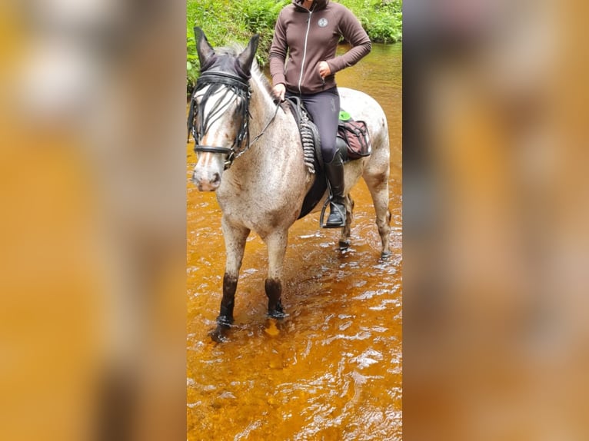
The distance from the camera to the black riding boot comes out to 12.6 feet.
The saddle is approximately 1.4 feet in width.
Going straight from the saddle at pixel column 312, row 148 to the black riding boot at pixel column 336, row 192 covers 1.2 feet.
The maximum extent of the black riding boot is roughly 1.6 feet.
